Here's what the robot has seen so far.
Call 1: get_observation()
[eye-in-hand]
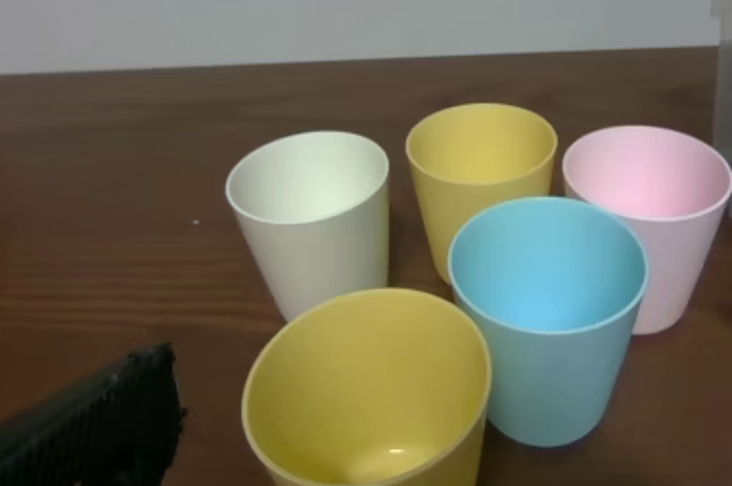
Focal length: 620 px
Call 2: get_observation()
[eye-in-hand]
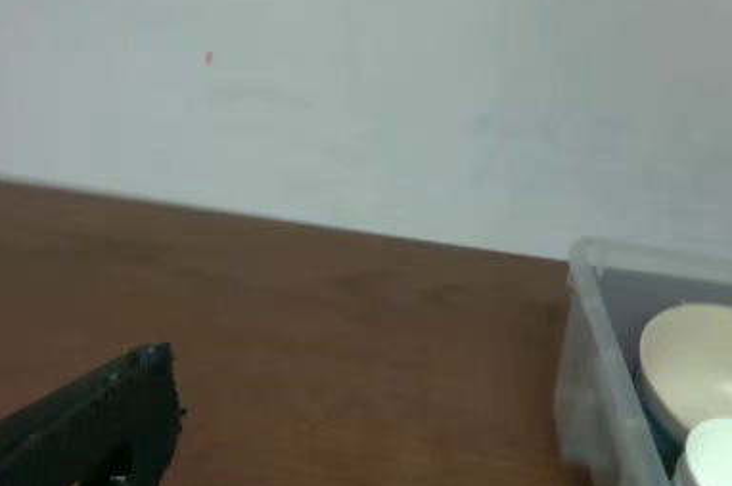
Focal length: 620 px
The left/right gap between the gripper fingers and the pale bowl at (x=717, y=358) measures 194 millimetres to the right.
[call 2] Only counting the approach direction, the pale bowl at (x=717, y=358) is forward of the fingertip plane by 282 millimetres.
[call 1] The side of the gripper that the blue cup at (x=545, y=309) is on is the right.
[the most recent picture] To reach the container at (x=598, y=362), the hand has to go right.
